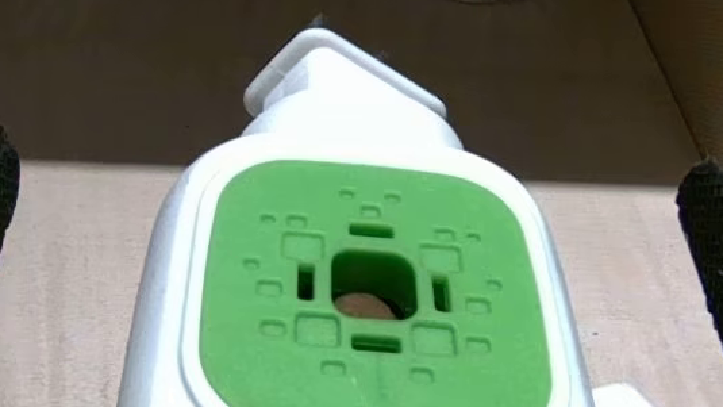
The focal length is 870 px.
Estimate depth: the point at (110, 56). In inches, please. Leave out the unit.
11.1

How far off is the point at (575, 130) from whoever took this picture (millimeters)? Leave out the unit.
282

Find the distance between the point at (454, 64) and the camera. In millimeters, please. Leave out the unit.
300

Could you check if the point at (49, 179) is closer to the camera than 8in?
No.

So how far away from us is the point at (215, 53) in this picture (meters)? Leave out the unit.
0.289

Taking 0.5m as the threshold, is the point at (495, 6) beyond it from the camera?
No.

